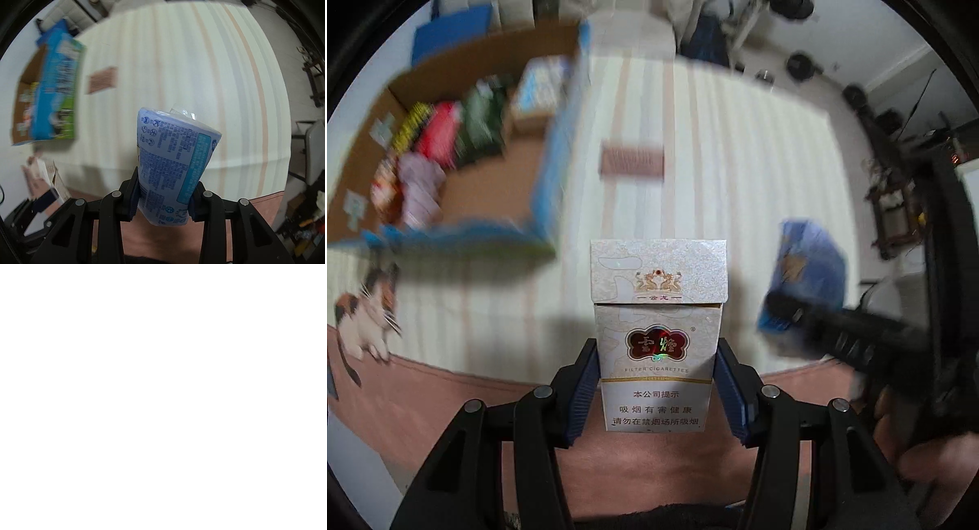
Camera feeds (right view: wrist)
### How far is the striped bed sheet at column 734, row 163 from where the picture was taken? Tell me briefly.
Somewhere near 0.281m.

### What distance is the brown flat pack at column 633, row 162 from the camera at? Tell me briefly.
Estimated at 0.254m.

### Say the depth of the surface at column 541, row 247. Tell me briefly.
0.228m.

### What's the distance to the open cardboard box at column 490, row 184 from the camera position? Tell me briefly.
0.210m.

